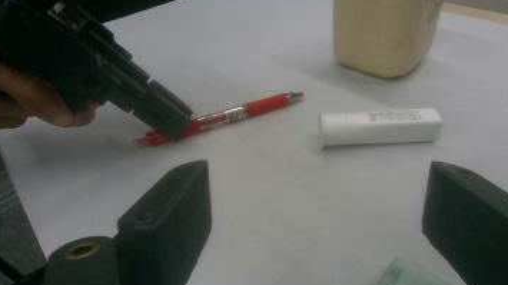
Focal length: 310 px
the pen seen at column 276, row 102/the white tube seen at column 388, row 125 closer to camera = The white tube
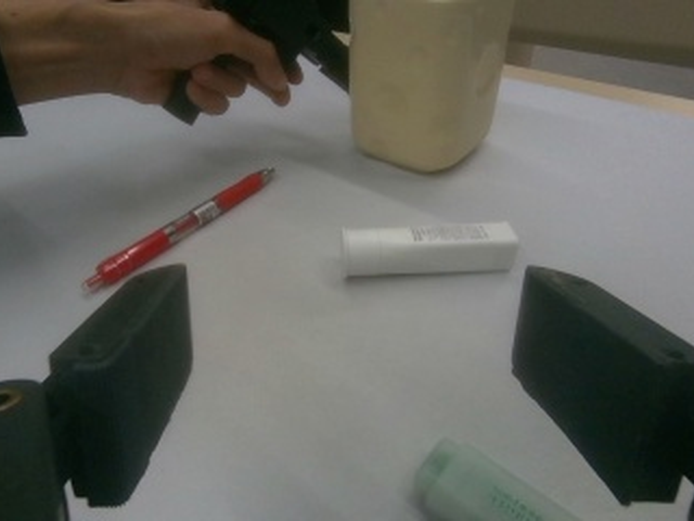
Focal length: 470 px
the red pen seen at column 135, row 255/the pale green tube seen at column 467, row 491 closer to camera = The pale green tube
